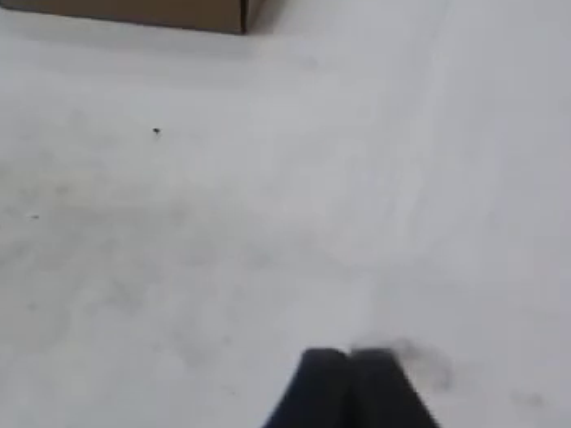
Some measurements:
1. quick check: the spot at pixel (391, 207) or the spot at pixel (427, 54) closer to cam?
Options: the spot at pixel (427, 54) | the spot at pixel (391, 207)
the spot at pixel (391, 207)
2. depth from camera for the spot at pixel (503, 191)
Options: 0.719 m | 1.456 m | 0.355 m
0.355 m
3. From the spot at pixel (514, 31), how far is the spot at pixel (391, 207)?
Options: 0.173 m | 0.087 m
0.173 m
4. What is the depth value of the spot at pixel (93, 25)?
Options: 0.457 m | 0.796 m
0.457 m
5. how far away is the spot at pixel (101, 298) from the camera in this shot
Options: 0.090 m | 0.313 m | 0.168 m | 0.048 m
0.313 m
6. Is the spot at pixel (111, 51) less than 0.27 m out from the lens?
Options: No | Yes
No
